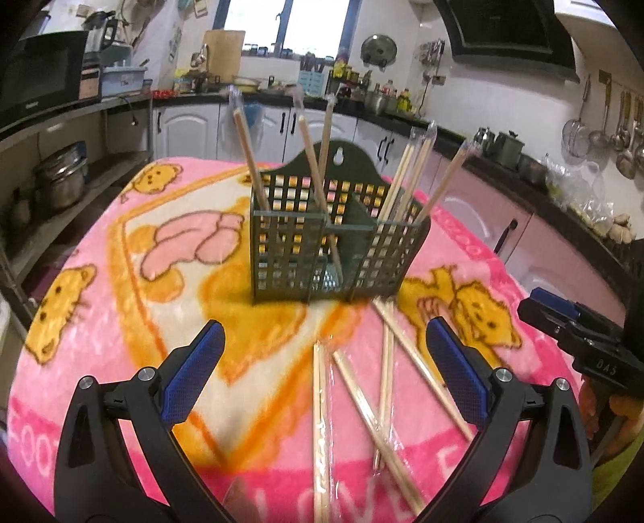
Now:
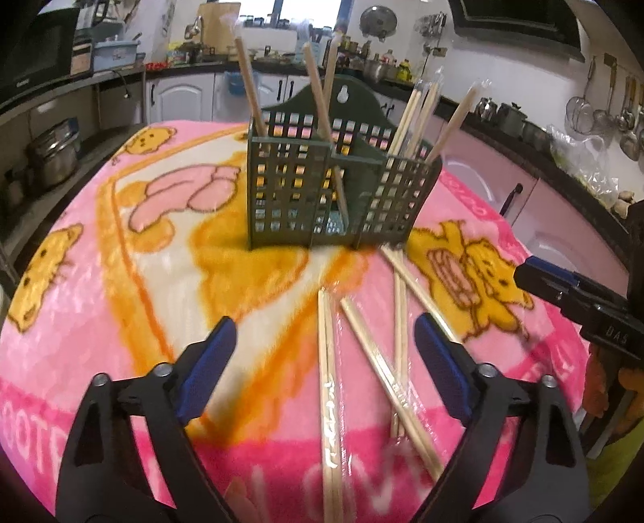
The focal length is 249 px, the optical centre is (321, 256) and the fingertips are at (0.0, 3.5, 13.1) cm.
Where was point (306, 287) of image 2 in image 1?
[303, 340]
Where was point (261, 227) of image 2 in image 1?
[264, 286]
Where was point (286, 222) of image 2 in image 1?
[286, 282]
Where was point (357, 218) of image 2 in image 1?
[350, 276]
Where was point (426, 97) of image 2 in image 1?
[418, 155]
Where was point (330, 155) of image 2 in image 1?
[325, 226]
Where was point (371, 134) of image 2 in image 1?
[365, 192]
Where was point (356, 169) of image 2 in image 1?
[349, 235]
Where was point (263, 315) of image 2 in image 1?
[265, 366]
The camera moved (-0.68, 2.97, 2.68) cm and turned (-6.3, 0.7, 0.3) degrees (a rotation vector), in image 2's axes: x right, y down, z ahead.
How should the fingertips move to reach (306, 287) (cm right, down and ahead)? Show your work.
In image 1: (303, 340)
Lens distortion: too large to triangulate
Estimated depth ≈ 21.0 cm
Right of the camera = (x - centre x) × depth / focal length = (306 - 321) × 21.0 / 249 = -1.3 cm
Down from the camera = (y - centre y) × depth / focal length = (287 - 256) × 21.0 / 249 = 2.6 cm
From the fingertips = (right, down, depth) - fingertips = (-1.3, 2.6, 21.0) - (0.0, 3.5, 13.1) = (-1.3, -0.9, 7.9) cm
Between the fingers? no
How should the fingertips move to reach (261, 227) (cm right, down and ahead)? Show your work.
In image 1: (264, 286)
Lens distortion: small
With the camera's turn undone = (264, 286) rotated by (6.3, -0.7, -0.3) degrees = (261, 259)
Disparity in y = 259 - 227 = 32 px
Pixels from centre = 259 - 256 = 3 px
Depth = (focal length × move down - pixels from centre × move ahead) / disparity = (249 × 2.97 - 3 × 2.68) / 32 = (739.53 - 8.04) / 32 = 731.49 / 32 = 22.9 cm
Right of the camera ≈ -5.7 cm
Down from the camera ≈ -2.7 cm
From the fingertips = (right, down, depth) - fingertips = (-5.7, -2.7, 22.9) - (0.0, 3.5, 13.1) = (-5.7, -6.2, 9.8) cm
Between the fingers? no
